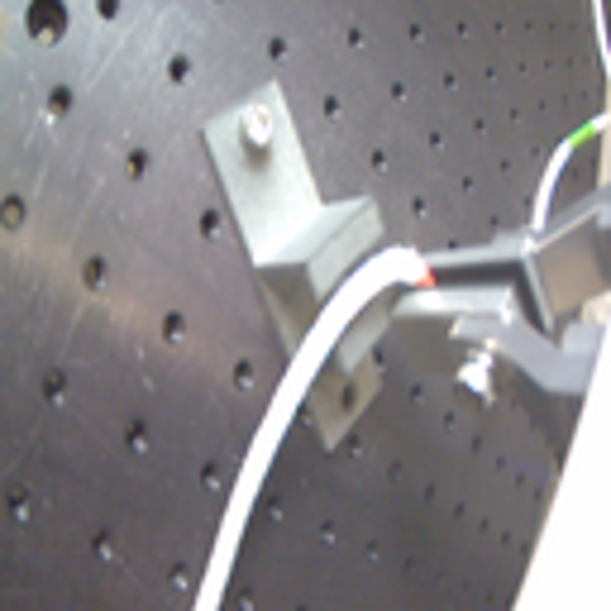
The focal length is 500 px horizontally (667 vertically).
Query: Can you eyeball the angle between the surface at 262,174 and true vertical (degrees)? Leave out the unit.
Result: 89
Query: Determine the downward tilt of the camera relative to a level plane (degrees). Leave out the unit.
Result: 54
